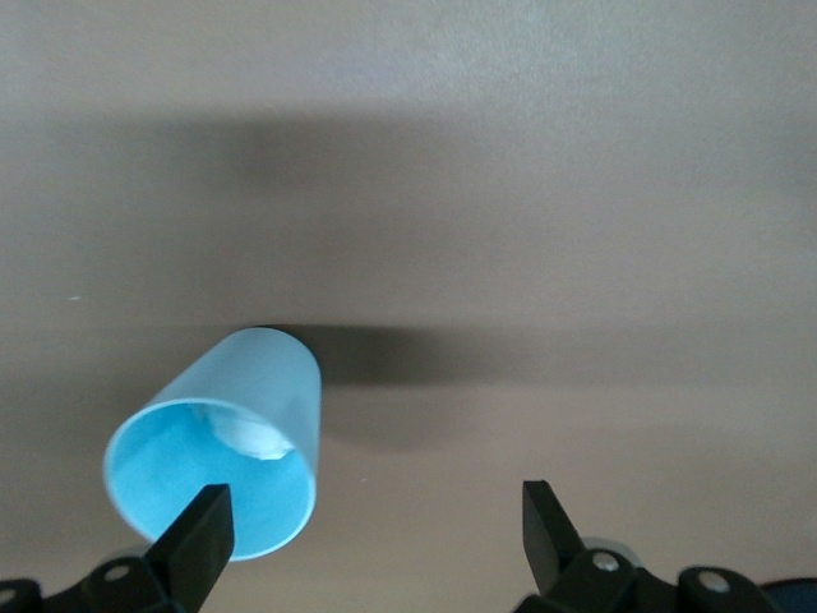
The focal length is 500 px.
<question>Lateral offset direction of the paler blue cup relative to the TCP: left or right?</question>
<answer>Left, I think.</answer>
<question>how much further does the gripper need to advance to be level with the paler blue cup
In millimetres, please.</question>
<answer>Around 78 millimetres to go.</answer>
